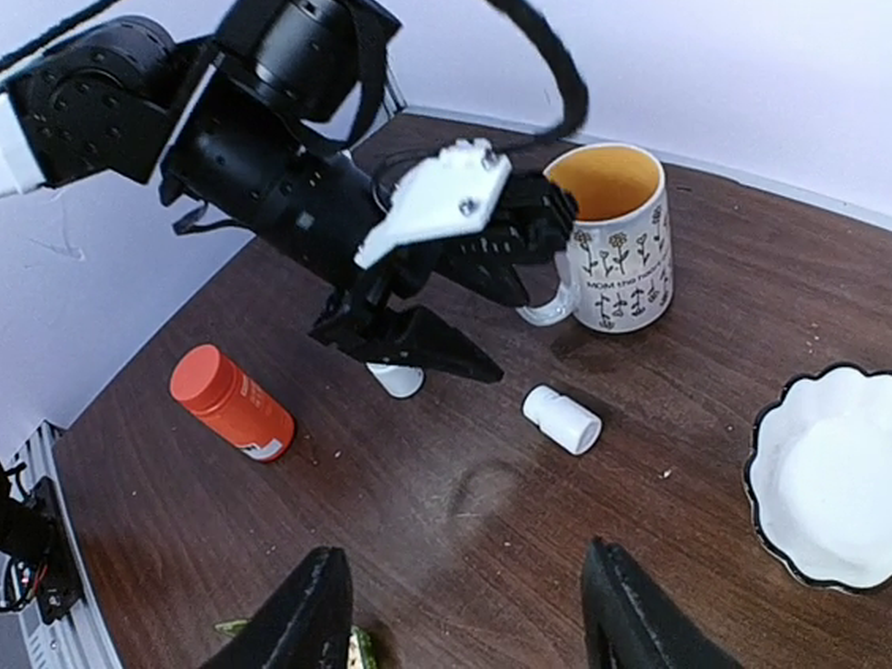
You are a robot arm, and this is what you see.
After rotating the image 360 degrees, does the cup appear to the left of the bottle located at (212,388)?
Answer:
No
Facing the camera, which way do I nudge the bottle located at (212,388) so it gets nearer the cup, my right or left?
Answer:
Left
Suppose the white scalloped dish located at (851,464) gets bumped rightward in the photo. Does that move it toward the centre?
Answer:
No
